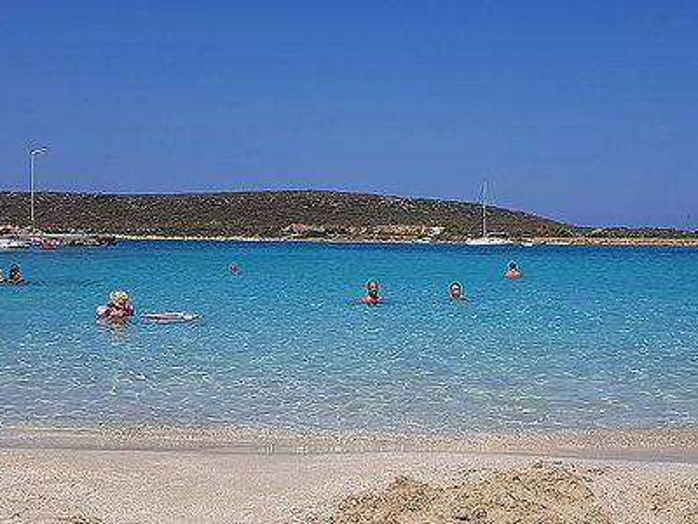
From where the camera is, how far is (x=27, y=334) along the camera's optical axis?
15.2 metres

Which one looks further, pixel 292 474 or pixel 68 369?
pixel 68 369

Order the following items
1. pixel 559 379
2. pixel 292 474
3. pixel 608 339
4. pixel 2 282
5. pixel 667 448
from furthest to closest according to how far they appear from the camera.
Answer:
1. pixel 2 282
2. pixel 608 339
3. pixel 559 379
4. pixel 667 448
5. pixel 292 474

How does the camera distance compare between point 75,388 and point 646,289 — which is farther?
point 646,289

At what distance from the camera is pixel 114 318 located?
16.9 m

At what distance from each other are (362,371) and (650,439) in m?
4.39

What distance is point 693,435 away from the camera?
779 centimetres

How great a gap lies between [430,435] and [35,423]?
11.2 feet

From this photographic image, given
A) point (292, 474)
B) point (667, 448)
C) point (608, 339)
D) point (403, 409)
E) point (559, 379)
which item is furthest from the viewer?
point (608, 339)

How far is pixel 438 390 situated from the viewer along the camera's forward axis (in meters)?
10.0

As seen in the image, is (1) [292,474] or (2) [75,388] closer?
(1) [292,474]

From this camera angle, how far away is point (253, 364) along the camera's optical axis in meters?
12.0

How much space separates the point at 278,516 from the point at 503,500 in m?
1.27

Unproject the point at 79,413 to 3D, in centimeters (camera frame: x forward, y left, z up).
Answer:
(880, 246, -139)

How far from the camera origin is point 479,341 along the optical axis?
14.5 meters

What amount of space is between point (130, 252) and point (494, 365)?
6046cm

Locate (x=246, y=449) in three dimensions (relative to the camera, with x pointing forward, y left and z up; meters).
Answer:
(7.26, 0.78, -1.44)

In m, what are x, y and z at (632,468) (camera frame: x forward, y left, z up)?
(6.30, -1.94, -1.41)

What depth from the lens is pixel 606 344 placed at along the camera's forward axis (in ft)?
46.0

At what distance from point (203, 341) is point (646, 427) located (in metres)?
7.84

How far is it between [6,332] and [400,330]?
6394mm

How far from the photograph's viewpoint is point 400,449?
23.9 ft

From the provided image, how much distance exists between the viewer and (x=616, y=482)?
577 centimetres
